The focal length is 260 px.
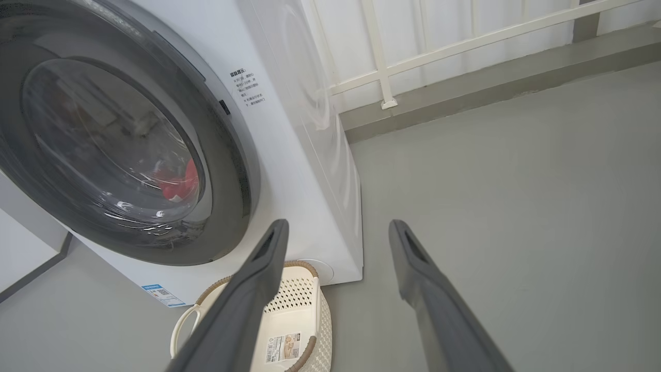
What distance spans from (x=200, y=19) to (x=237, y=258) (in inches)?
17.46

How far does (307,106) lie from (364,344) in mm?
456

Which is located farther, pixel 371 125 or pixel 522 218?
pixel 371 125

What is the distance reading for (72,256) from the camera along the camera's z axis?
1.34m

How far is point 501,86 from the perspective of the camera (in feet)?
3.05

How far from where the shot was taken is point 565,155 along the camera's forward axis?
64.6 cm

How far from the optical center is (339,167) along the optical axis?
0.58m

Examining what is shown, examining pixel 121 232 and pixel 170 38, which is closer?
pixel 170 38

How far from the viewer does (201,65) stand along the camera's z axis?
0.32 m

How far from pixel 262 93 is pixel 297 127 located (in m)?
0.07

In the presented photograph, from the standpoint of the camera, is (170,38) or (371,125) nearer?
(170,38)

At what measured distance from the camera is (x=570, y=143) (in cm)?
66.9

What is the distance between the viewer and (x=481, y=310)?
0.45 m

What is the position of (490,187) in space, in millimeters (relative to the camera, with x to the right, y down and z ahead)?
(428, 4, 663)

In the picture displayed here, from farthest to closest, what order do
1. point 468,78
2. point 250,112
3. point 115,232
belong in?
point 468,78 > point 115,232 > point 250,112

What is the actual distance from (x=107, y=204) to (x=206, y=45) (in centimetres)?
39.7

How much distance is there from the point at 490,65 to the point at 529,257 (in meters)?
0.92

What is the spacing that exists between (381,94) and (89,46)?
1.04m

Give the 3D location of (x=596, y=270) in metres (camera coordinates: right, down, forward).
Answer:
(0.471, 0.147, 0.421)

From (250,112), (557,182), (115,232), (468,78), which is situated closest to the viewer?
(250,112)

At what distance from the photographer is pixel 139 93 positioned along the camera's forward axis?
356 millimetres

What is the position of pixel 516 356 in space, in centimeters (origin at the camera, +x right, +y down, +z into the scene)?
(29.0, 26.2, 37.6)

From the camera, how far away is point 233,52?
1.023 ft
